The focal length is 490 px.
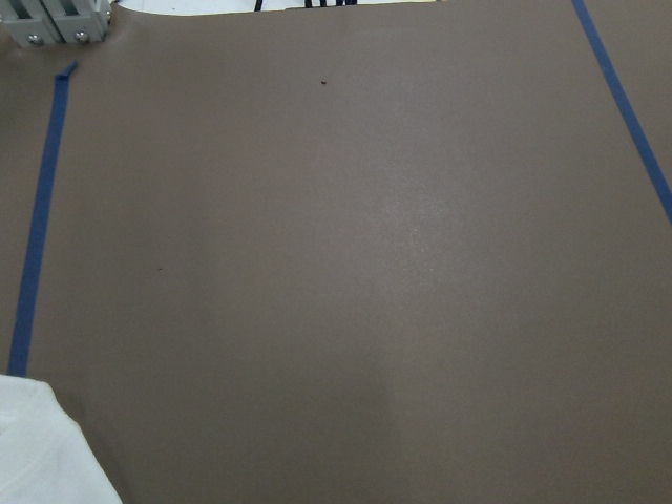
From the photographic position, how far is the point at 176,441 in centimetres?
24.3

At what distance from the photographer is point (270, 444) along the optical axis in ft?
0.801

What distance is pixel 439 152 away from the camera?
0.330 metres

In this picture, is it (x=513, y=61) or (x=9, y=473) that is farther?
(x=513, y=61)

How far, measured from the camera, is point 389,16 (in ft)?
1.272

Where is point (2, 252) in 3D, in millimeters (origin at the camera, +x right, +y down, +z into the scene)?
(-200, 1, 289)

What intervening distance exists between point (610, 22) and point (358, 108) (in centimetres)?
22.6

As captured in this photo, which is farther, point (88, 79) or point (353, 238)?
point (88, 79)

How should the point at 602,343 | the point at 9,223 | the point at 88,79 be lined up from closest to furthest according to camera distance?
the point at 602,343, the point at 9,223, the point at 88,79

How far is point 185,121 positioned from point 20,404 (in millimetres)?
199

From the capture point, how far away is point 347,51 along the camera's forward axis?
369 mm

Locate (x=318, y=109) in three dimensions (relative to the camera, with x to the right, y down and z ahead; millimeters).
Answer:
(-13, -100, 344)

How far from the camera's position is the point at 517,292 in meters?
0.286

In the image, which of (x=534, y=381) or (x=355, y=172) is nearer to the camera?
(x=534, y=381)

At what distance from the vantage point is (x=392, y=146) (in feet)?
1.087

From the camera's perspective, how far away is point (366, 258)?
29.3cm

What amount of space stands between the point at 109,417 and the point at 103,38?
272 mm

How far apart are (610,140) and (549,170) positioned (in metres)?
0.055

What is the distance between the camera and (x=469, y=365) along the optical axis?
0.873ft

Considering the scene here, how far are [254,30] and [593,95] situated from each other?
0.851ft

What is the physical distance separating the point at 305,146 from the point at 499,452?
0.218 meters

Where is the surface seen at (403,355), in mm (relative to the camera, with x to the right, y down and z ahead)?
(37, 58, 267)

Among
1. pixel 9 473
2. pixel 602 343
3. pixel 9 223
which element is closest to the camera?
pixel 9 473
